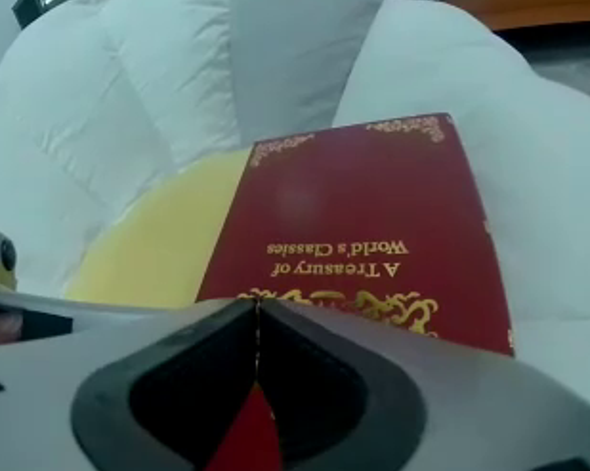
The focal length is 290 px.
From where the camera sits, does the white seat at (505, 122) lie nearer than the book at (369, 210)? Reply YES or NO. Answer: NO
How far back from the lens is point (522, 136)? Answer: 7.5 inches
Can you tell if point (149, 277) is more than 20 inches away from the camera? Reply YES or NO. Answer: NO
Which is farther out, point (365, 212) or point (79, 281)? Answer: Point (79, 281)
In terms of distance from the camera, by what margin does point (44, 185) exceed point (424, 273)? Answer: 6.4 inches
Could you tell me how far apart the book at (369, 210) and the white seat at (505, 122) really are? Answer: 5.9 inches
